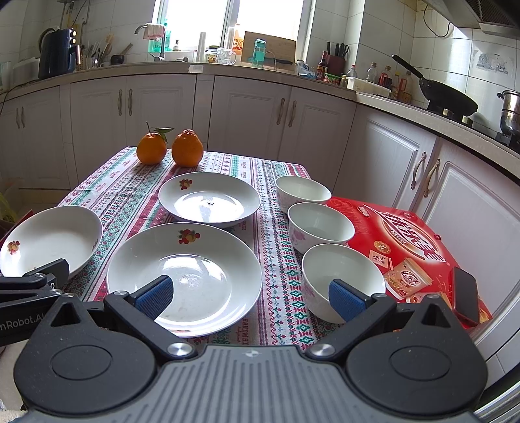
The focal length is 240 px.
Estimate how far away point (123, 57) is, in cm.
119.3
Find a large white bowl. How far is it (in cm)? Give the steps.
Position in the image: (219, 200)
Edges: (159, 190), (259, 206)
Apparent span = √((259 - 159)² + (206 - 190)²) = 101 px
Physical span ≈ 18.2 cm
Depth = focal length × physical span / apparent span = 240 × 18.2 / 101 = 43.2 cm
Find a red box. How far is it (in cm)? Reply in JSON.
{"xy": [394, 238], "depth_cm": 47.7}
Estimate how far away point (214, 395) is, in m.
0.04
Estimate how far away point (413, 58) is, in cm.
108.6
